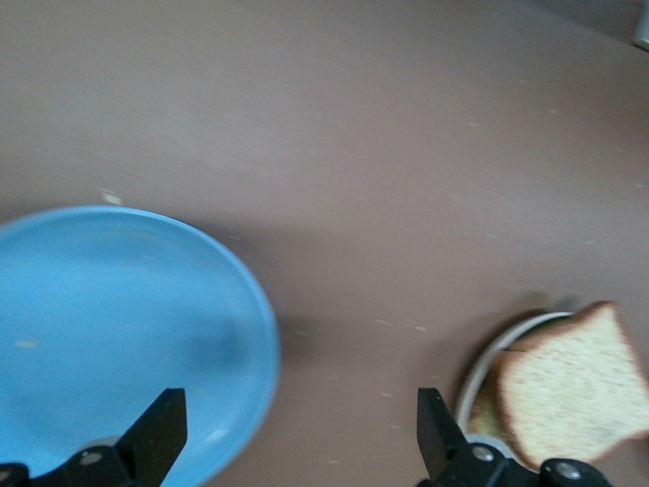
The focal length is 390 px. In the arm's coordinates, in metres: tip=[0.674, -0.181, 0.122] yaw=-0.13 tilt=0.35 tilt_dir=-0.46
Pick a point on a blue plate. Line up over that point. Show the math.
Blue plate: pixel (125, 304)
Spot straight below the gripper: (260, 312)
Gap right in the image ~ -0.084 m
Gap up in the image ~ 0.010 m
Image right, in the arm's axes = (cos(yaw), sin(yaw)) = (cos(-0.13), sin(-0.13)) = (0.992, -0.130)
Image up, in the arm's axes = (-sin(yaw), cos(yaw)) = (0.130, 0.992)
Move = gap right * image right + gap up * image up = -0.084 * (0.992, -0.130) + 0.010 * (0.130, 0.992) = (-0.082, 0.021) m
Target = tip + move = (0.674, -0.181) + (-0.082, 0.021) = (0.592, -0.160) m
Distance to move = sqrt((-0.082)**2 + 0.021**2) = 0.085 m
Lined up to begin with (within 0.02 m)? 0.085 >= 0.02, so no
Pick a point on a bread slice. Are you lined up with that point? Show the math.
Bread slice: pixel (571, 385)
Spot straight below the gripper: (260, 312)
Gap right in the image ~ 0.246 m
Gap up in the image ~ -0.085 m
Image right, in the arm's axes = (cos(yaw), sin(yaw)) = (cos(-0.13), sin(-0.13)) = (0.992, -0.130)
Image up, in the arm's axes = (-sin(yaw), cos(yaw)) = (0.130, 0.992)
Move = gap right * image right + gap up * image up = 0.246 * (0.992, -0.130) + (-0.085) * (0.130, 0.992) = (0.233, -0.116) m
Target = tip + move = (0.674, -0.181) + (0.233, -0.116) = (0.907, -0.297) m
Distance to move = sqrt(0.233**2 + (-0.116)**2) = 0.260 m
Lined up (within 0.02 m)? 0.260 >= 0.02, so no
